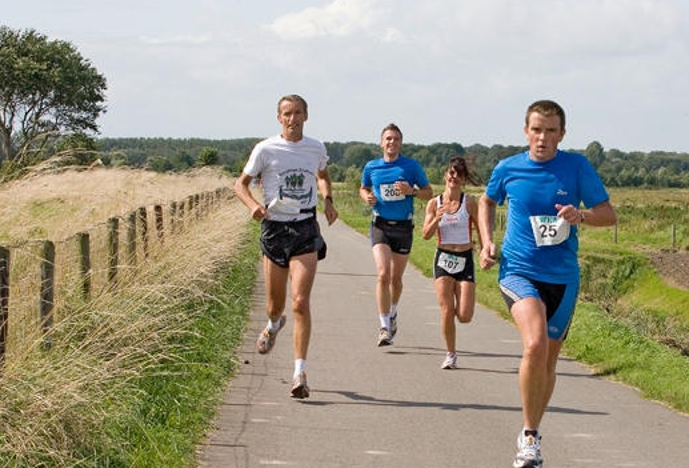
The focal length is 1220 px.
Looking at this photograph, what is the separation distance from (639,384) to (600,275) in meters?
31.8

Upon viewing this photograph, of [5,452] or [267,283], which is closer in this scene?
[5,452]

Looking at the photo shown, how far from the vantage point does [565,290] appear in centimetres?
716

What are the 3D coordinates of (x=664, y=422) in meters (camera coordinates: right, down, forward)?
(2.22, 1.31, 8.43)

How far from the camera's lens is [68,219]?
12.9 meters

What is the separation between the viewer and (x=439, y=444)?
7.40 meters

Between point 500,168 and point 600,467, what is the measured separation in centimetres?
183

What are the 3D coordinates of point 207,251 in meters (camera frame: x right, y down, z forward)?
(-1.60, 0.20, 14.27)

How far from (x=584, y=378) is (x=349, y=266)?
12.5 meters

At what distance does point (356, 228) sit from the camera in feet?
134

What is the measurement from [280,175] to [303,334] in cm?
120

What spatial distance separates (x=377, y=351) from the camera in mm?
11511

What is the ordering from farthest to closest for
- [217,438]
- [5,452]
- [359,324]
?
[359,324] > [217,438] > [5,452]

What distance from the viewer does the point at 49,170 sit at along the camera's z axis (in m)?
14.4

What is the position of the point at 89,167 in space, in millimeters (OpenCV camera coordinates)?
(-3209, -839, 15505)

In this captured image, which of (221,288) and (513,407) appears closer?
(513,407)

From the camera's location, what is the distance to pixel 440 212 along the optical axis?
10863mm

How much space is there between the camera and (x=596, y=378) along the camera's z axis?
34.4ft

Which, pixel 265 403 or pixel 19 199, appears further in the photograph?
pixel 19 199

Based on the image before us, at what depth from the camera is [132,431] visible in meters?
6.89

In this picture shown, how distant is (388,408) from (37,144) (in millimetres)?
8714

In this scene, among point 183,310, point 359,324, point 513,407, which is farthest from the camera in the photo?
point 359,324

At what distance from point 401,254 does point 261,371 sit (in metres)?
2.25
